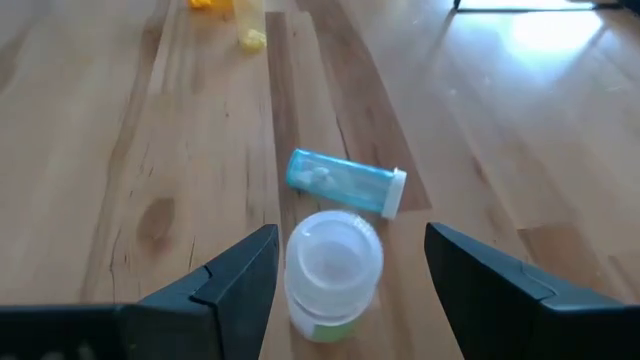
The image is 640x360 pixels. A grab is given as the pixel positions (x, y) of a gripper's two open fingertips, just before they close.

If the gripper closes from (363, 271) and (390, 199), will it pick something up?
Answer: No

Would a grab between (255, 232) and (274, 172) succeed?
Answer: No

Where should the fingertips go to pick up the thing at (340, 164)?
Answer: [[330, 220], [351, 158]]

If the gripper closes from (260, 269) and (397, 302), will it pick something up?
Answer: Yes

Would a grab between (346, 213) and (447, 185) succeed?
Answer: No

